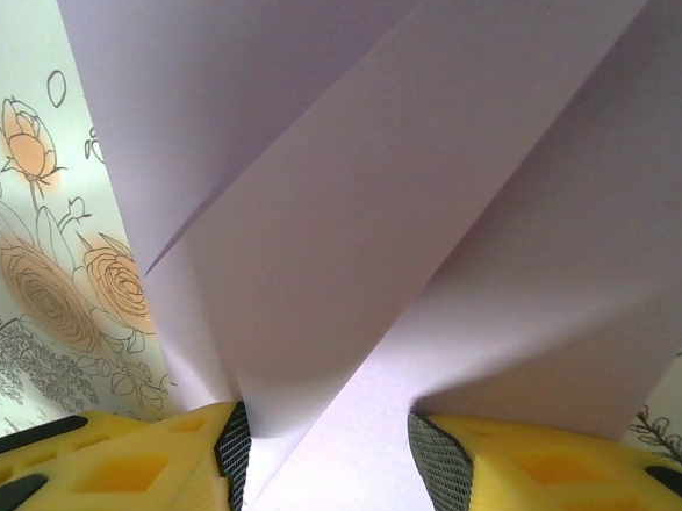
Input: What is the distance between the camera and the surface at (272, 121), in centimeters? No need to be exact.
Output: About 7 cm.
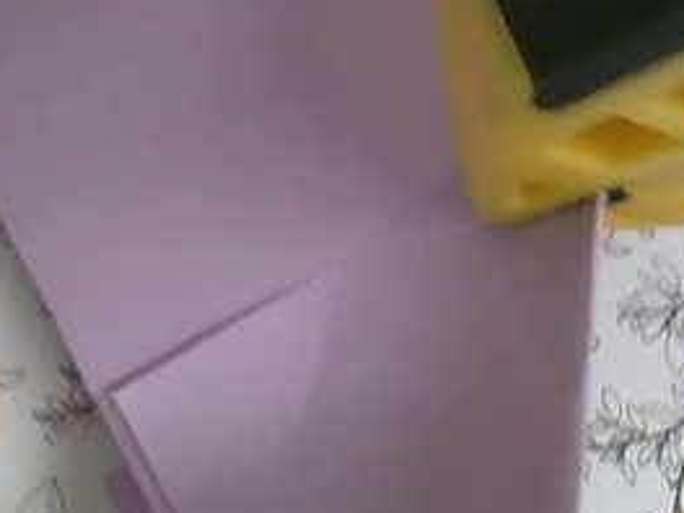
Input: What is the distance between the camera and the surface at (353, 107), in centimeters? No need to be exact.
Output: About 15 cm.
